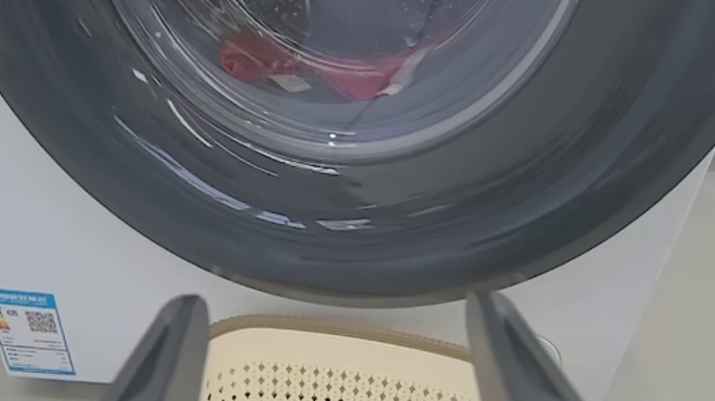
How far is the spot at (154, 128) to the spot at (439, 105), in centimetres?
19.3
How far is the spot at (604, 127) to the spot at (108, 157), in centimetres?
32.0
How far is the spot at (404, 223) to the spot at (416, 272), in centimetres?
3.8
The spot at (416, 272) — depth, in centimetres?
42.9
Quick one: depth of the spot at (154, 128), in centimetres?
44.3
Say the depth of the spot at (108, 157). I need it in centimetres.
44.4
